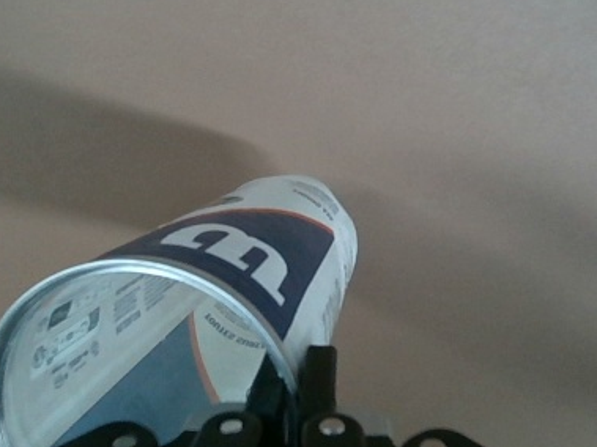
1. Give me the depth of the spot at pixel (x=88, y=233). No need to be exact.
~41 cm
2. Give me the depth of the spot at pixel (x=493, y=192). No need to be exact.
~42 cm
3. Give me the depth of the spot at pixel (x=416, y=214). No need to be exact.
~42 cm
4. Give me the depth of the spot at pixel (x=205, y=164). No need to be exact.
~40 cm
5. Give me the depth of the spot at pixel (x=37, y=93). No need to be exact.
~37 cm
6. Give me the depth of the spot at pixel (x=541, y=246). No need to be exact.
~44 cm
